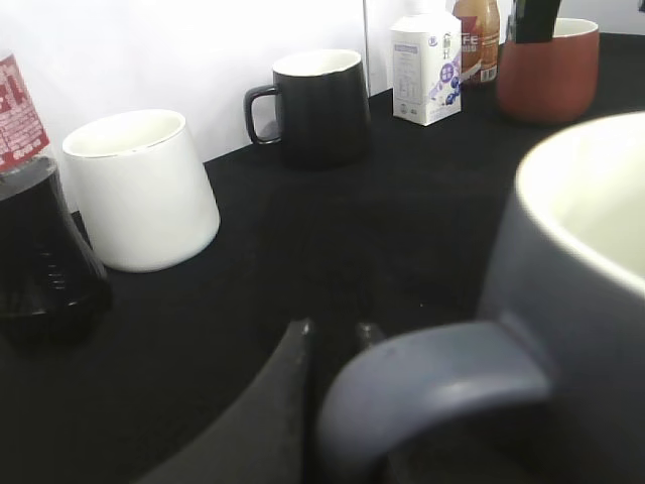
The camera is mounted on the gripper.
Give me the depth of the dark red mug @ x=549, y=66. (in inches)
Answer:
around 17.3 inches
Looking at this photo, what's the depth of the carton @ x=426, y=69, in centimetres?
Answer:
around 47.5 centimetres
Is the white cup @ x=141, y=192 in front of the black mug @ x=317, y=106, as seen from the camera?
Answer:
yes
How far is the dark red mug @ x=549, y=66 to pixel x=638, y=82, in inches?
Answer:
around 6.6 inches
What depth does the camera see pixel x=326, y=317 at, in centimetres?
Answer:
around 27.4 centimetres
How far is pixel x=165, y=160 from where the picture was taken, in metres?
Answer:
around 0.312 metres
